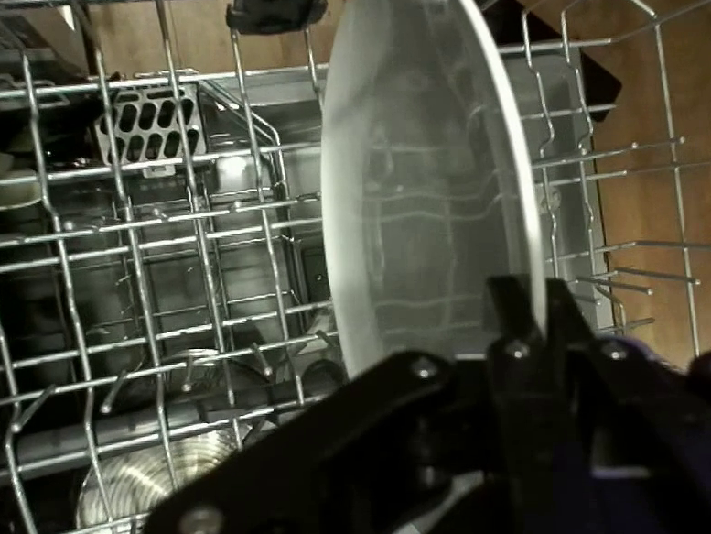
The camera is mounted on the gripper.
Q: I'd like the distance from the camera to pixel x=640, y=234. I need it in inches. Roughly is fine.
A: approx. 46 in
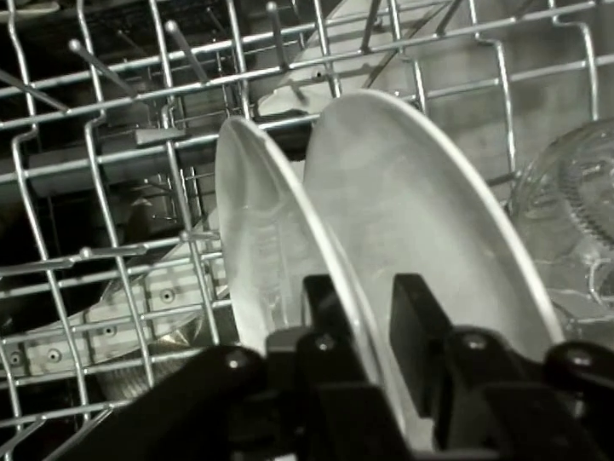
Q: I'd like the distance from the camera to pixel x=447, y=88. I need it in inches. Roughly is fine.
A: approx. 13 in
